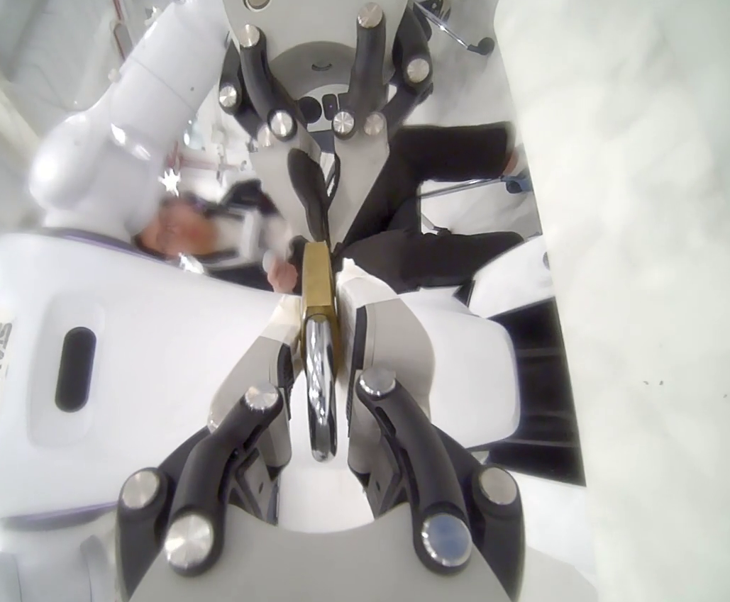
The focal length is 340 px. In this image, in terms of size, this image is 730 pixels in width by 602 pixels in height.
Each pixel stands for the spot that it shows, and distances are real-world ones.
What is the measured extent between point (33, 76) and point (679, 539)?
17.256 ft

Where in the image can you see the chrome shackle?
[321, 389]

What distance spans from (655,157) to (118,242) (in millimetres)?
487

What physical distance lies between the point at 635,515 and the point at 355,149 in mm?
288

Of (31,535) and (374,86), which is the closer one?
(374,86)

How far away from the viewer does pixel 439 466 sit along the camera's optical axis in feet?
0.22

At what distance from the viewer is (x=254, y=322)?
348 mm

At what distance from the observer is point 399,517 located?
6.3 cm

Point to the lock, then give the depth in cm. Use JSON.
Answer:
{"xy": [313, 281], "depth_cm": 11.4}

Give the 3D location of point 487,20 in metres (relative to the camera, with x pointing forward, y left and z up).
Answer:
(1.360, -0.485, 1.112)

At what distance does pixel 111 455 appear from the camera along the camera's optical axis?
0.26m

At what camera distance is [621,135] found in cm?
25.5

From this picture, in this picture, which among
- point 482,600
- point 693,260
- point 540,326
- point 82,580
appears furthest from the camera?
point 540,326

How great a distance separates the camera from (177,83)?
1.221 ft

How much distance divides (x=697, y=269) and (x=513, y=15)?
33.1 cm

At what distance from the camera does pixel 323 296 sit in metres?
0.11

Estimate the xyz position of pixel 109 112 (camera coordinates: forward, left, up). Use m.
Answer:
(0.357, 0.292, 0.218)

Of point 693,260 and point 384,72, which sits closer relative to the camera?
point 384,72

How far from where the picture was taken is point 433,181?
94.4 cm
